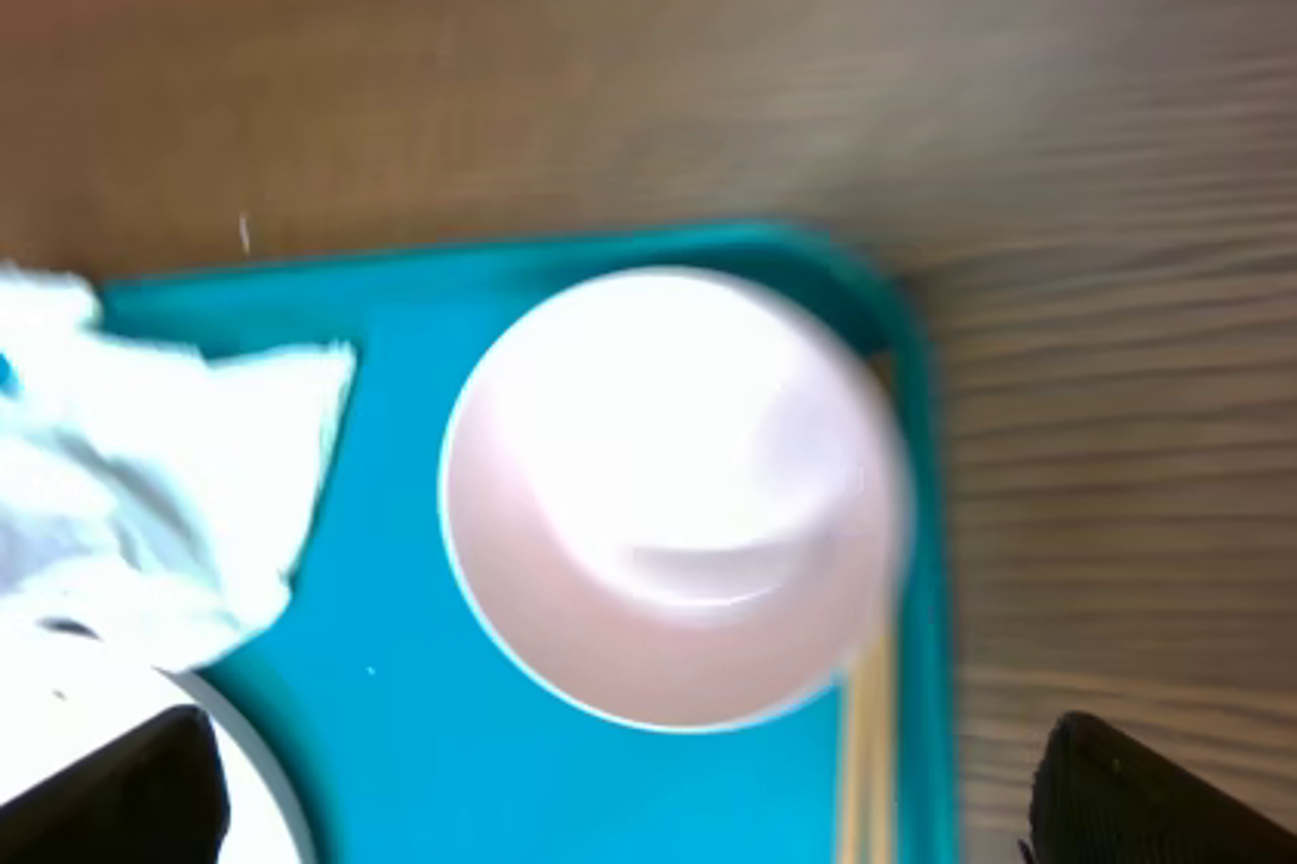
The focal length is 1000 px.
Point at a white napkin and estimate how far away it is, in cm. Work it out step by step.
Position in the image: (118, 508)
Edges: (5, 631), (90, 291)
Apparent size = sqrt((90 - 5)**2 + (631 - 291)**2) = 350 px
True size ~ 11.1 cm
Depth = focal length * true size / apparent size = 1000 * 11.1 / 350 = 31.7 cm
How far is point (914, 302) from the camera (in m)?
0.274
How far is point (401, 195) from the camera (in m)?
0.309
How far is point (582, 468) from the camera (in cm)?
30.2
